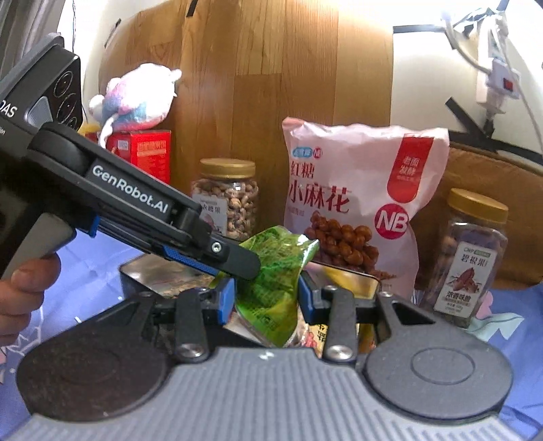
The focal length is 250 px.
Depth-wise, of the spot at (357,211) and the spot at (217,100), the nearer is the spot at (357,211).
The estimated depth of the spot at (403,314) from the camera is 7.5 centimetres.
Between the spot at (228,369) and the spot at (291,74), the one closer to the camera is the spot at (228,369).
